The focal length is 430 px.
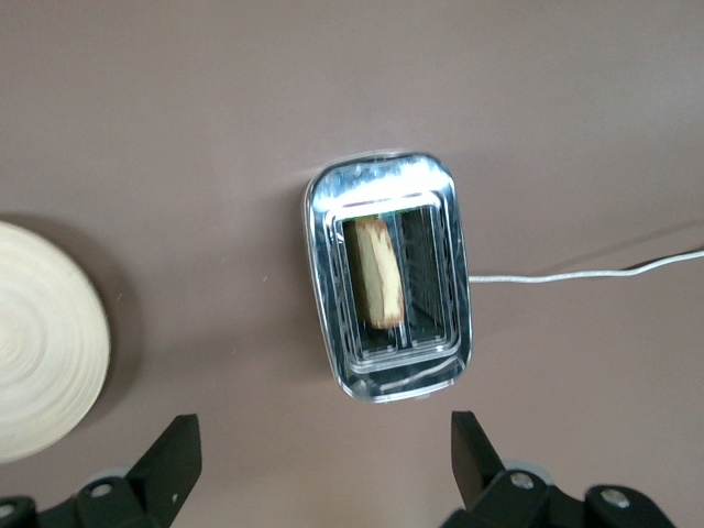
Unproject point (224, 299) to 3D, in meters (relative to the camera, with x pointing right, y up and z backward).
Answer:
(-0.177, -0.046, -0.579)

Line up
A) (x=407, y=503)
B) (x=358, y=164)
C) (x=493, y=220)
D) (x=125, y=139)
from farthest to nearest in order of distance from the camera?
(x=407, y=503) → (x=493, y=220) → (x=125, y=139) → (x=358, y=164)

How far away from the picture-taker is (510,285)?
640 mm

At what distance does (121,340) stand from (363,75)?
18.94 inches

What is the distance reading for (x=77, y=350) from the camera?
521 millimetres

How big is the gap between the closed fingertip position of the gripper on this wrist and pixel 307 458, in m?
0.520

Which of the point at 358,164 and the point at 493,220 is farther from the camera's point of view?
the point at 493,220

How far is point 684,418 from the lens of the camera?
28.37 inches

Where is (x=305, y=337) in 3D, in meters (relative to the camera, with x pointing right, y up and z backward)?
(-0.070, -0.101, -0.603)

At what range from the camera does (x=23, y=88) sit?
1.674ft

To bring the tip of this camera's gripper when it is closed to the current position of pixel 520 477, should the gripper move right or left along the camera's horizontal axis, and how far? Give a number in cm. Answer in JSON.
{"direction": "right", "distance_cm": 5.1}

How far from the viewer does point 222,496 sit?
2.024ft

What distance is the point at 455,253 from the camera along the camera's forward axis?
1.415ft

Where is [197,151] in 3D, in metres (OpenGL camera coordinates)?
(-0.203, 0.148, -0.549)

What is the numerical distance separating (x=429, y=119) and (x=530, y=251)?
247mm

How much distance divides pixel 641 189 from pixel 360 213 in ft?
1.657

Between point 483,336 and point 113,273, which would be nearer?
point 113,273

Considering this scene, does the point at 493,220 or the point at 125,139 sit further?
the point at 493,220

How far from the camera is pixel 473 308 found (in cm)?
63.7

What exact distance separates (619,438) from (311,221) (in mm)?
660

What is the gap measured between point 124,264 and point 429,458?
0.525 meters

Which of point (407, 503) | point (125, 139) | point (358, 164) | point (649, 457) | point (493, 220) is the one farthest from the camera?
point (649, 457)

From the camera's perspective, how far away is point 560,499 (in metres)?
0.103

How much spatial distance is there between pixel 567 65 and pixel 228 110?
0.480 metres

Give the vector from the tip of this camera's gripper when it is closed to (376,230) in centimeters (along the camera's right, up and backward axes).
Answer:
(3.3, 9.5, -25.8)

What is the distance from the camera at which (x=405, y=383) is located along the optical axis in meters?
0.441

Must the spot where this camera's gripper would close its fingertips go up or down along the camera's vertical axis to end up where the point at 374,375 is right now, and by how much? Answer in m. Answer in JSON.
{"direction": "down", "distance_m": 0.052}
